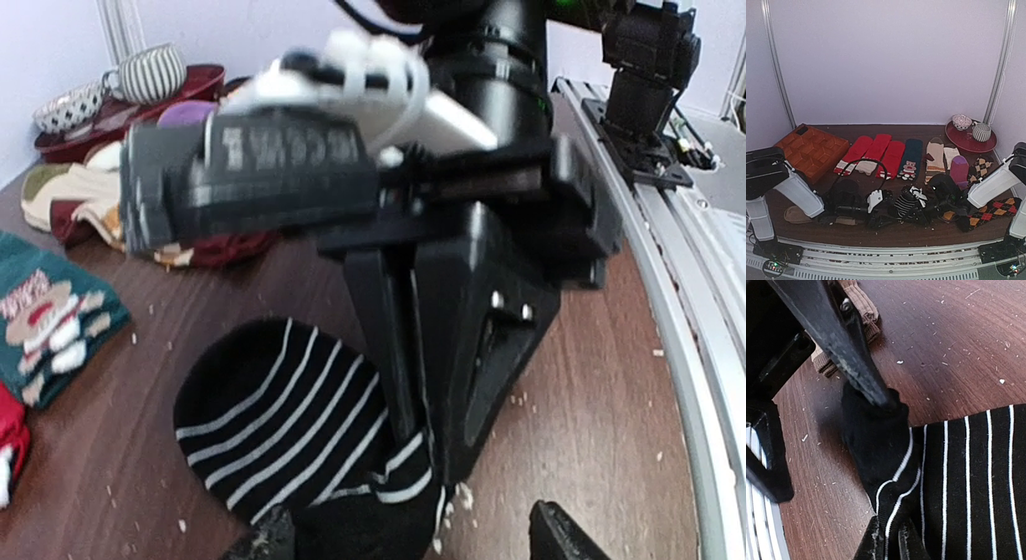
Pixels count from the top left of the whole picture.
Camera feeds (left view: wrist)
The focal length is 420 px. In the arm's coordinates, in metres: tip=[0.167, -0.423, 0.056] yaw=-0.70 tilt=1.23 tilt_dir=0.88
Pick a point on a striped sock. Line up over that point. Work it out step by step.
Striped sock: pixel (278, 423)
Going straight down, the gripper lands at: (414, 546)
Gap right in the image ~ -0.055 m
Gap up in the image ~ 0.049 m
Image right, in the arm's axes = (cos(yaw), sin(yaw)) = (cos(-0.70), sin(-0.70)) = (0.765, -0.644)
Image up, in the arm's axes = (-sin(yaw), cos(yaw)) = (0.644, 0.765)
Move = gap right * image right + gap up * image up = -0.055 * (0.765, -0.644) + 0.049 * (0.644, 0.765) = (-0.011, 0.073) m
Target = tip + move = (0.167, -0.423) + (-0.011, 0.073) = (0.156, -0.350) m
Length of the move = sqrt((-0.011)**2 + 0.073**2) = 0.074 m
Already lined up (within 0.02 m)? 0.074 >= 0.02, so no
